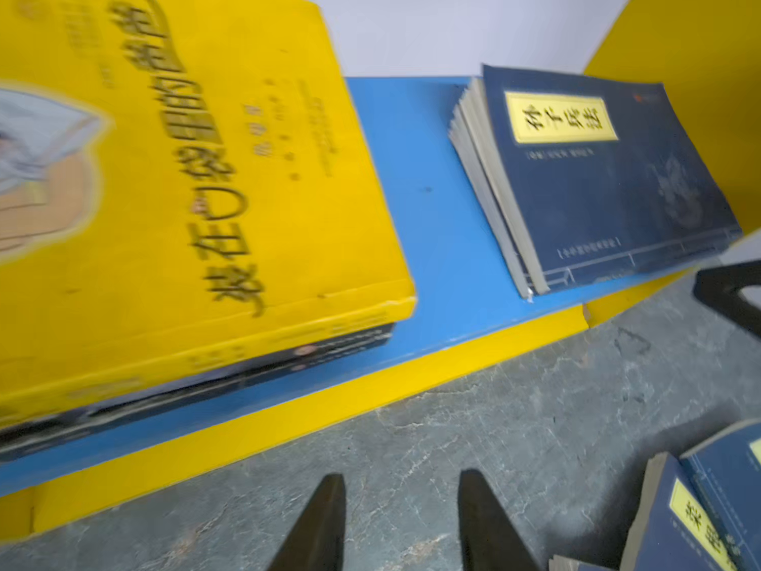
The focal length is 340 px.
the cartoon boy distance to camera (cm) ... 10
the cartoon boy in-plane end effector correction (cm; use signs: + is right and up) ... [-12, 8]
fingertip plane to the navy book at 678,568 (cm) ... 9
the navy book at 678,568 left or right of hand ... right
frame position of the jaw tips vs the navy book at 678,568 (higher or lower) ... higher
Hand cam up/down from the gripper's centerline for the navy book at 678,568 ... down
